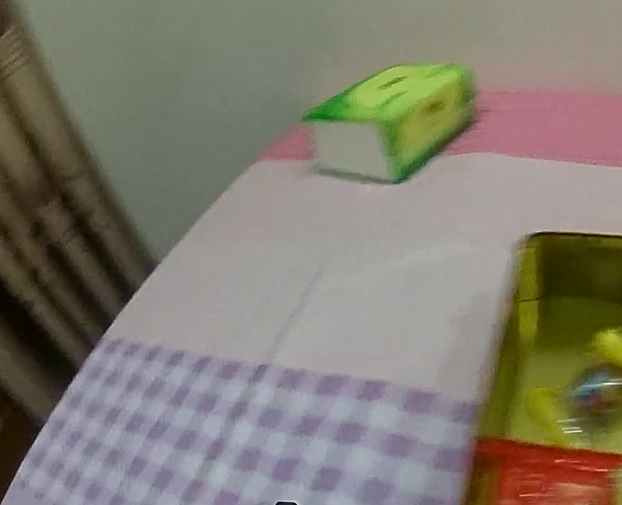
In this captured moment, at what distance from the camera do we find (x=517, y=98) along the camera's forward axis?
19.16 inches

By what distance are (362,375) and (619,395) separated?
132mm

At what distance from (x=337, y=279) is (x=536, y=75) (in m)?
0.329

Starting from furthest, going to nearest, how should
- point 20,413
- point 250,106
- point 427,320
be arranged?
point 20,413 > point 250,106 > point 427,320

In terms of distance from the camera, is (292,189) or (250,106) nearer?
(292,189)

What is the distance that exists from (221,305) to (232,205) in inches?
5.71

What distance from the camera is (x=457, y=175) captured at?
15.58 inches

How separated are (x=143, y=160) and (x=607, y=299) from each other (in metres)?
0.804

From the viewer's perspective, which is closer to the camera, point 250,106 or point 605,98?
point 605,98

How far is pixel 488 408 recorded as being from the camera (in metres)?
0.176

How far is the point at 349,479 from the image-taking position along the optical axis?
0.215 metres

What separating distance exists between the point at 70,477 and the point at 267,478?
154 millimetres

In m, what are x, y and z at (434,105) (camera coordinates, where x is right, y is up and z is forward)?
(0.098, 0.130, 0.414)

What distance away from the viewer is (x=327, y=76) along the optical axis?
60.4 centimetres

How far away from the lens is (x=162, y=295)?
0.401 m

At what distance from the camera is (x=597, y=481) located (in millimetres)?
161

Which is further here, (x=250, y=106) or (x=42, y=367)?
(x=42, y=367)

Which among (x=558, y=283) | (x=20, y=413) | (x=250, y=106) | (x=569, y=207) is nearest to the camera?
(x=558, y=283)

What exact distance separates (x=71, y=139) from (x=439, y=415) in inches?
35.55

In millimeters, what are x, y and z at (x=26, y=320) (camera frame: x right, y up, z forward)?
(-538, -87, 837)

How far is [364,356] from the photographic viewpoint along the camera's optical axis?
0.272 metres

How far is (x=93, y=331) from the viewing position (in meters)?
0.943

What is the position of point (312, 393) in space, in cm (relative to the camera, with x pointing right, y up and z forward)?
(0.0, -7.5, 26.5)
